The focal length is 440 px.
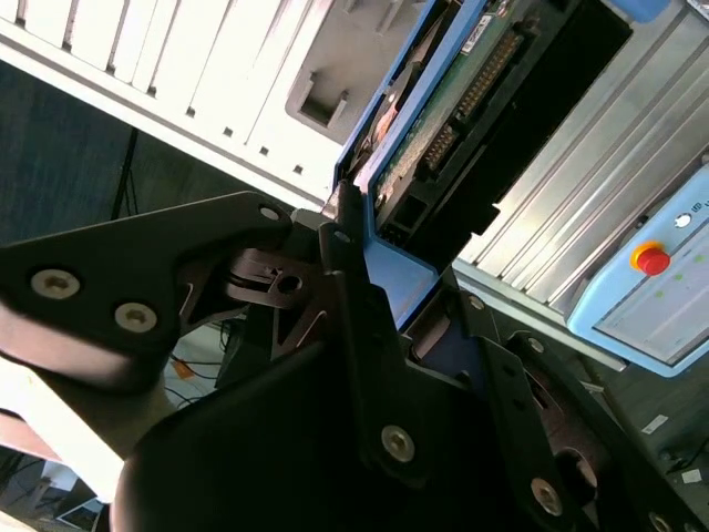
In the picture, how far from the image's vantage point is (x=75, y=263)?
74 millimetres

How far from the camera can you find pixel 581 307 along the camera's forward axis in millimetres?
515

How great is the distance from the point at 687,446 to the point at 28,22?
2.66 meters

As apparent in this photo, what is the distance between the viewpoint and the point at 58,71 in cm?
41.0

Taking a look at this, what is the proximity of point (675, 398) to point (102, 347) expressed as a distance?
7.681ft

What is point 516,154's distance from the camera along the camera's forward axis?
0.12m

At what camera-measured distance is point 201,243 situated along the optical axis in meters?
0.09

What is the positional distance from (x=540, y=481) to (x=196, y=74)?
0.44 meters

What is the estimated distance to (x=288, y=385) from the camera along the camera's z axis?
0.07 metres

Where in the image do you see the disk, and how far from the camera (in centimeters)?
[443,111], 12.9 centimeters

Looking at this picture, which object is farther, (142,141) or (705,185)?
(142,141)

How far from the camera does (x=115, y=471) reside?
6.3 cm

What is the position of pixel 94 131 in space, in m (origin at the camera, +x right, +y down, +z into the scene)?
(-0.727, -0.369, 1.223)

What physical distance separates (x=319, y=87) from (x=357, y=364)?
386mm

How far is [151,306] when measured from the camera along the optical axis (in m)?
0.07

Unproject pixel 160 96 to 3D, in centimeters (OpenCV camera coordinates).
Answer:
(-18.9, -16.2, 42.6)

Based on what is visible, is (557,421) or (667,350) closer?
(557,421)

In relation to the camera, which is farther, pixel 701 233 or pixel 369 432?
pixel 701 233
